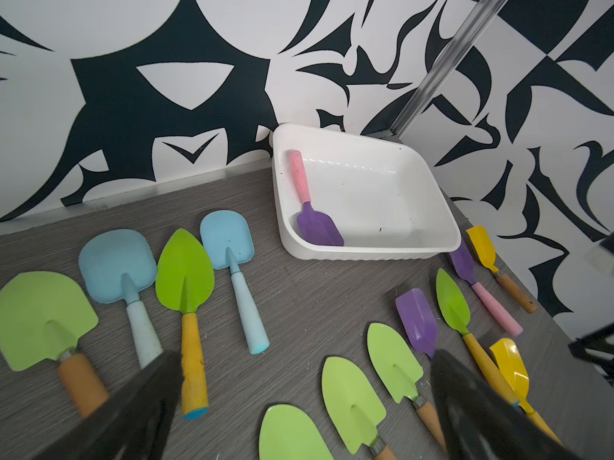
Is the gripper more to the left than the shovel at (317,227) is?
Yes.
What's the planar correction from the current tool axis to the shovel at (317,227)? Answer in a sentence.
To line the gripper up with the shovel at (317,227) in its own frame, it should move 3.0 cm to the right and 11.8 cm down.
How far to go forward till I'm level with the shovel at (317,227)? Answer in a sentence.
In the pointing direction, the distance still to close between the jaws and the shovel at (317,227) is 32.2 cm.
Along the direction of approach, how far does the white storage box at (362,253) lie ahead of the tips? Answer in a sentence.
Along where the gripper points, the separation between its tips and the white storage box at (362,253) is 26.9 cm.
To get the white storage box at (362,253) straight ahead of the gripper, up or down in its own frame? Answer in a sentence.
In the gripper frame, pointing straight at the white storage box at (362,253) requires the gripper to move down.
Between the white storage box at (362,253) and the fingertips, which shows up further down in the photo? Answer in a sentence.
The fingertips are further down in the photo.
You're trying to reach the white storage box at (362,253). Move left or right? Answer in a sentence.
The white storage box at (362,253) is positioned to the gripper's right.
